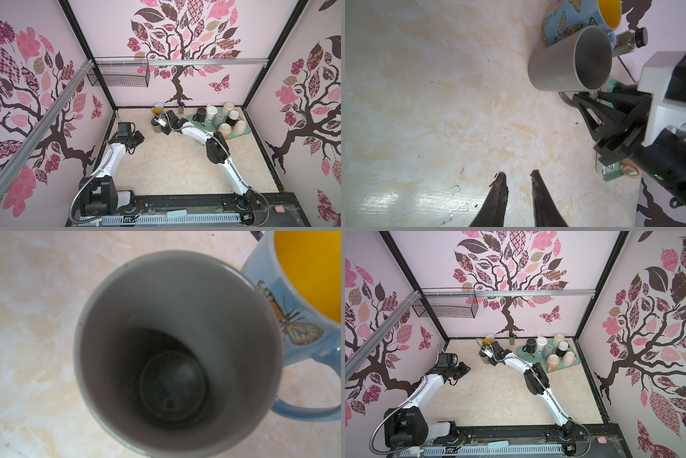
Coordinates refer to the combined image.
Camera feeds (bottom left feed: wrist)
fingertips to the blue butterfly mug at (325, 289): 6.2 inches.
